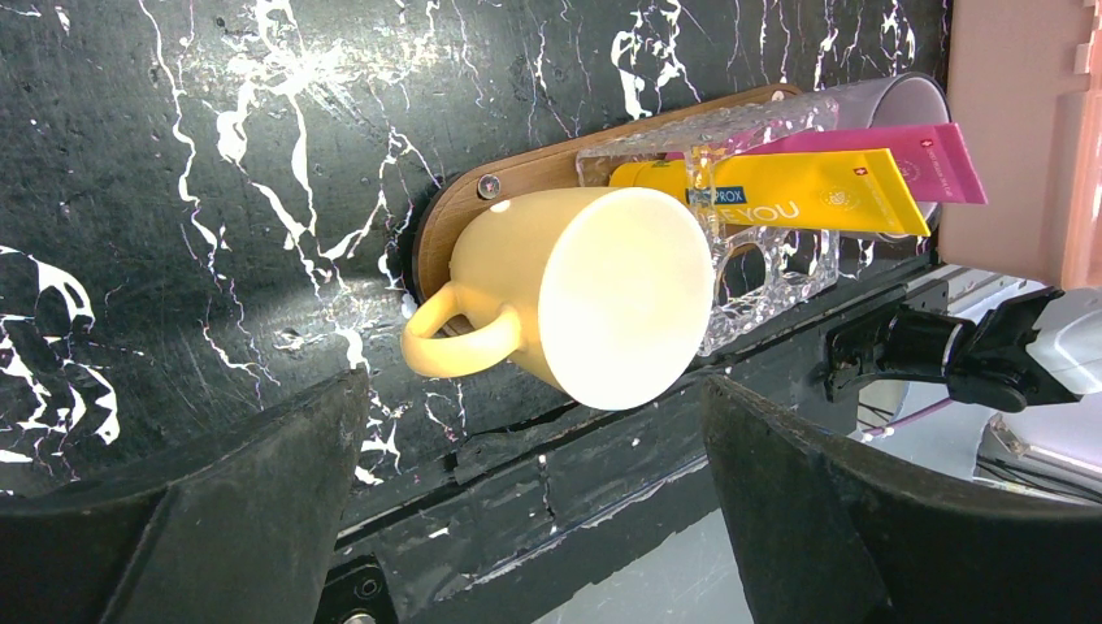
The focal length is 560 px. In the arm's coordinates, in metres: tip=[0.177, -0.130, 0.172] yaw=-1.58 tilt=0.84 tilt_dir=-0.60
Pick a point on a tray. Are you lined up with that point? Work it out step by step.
Tray: pixel (559, 163)
Going straight down, the gripper lands at: (471, 351)
Gap right in the image: about 0.093 m
Gap up in the image: about 0.066 m
Image right, in the arm's axes = (cos(yaw), sin(yaw)) = (cos(-1.58), sin(-1.58)) = (-0.009, -1.000)
Image up, in the arm's axes = (-sin(yaw), cos(yaw)) = (1.000, -0.009)
Move = gap right * image right + gap up * image up = 0.093 * (-0.009, -1.000) + 0.066 * (1.000, -0.009) = (0.065, -0.094) m
Target = tip + move = (0.177, -0.130) + (0.065, -0.094) = (0.242, -0.224) m
Length of the move = sqrt(0.065^2 + (-0.094)^2) = 0.114 m
Lined up (within 0.02 m)? 0.114 >= 0.02, so no
